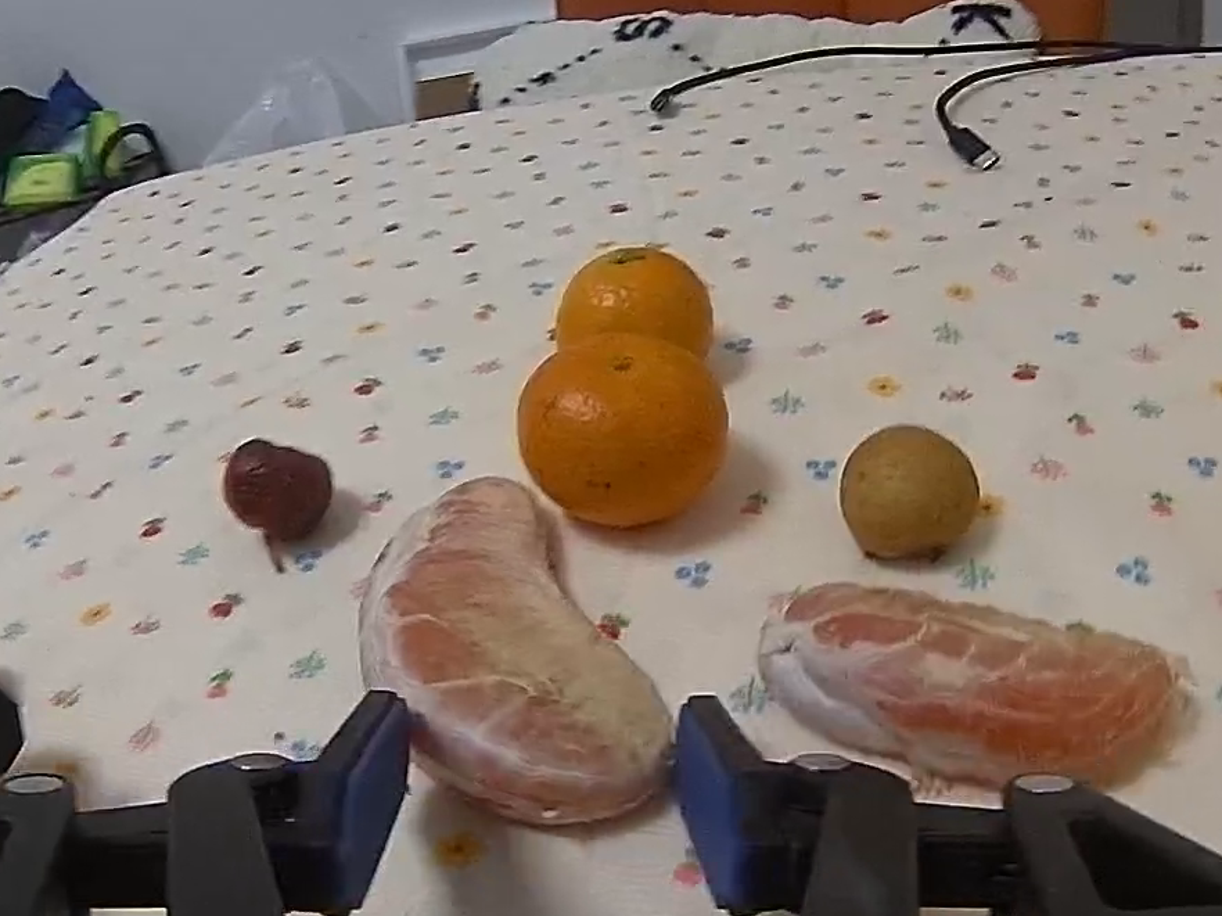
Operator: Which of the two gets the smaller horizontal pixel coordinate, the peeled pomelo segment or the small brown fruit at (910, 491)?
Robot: The peeled pomelo segment.
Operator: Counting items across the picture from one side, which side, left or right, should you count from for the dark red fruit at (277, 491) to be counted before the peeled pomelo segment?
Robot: Left.
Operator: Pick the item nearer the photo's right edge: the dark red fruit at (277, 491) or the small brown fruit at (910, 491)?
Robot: The small brown fruit.
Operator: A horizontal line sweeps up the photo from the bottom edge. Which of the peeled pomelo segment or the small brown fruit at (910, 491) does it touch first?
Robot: The peeled pomelo segment.
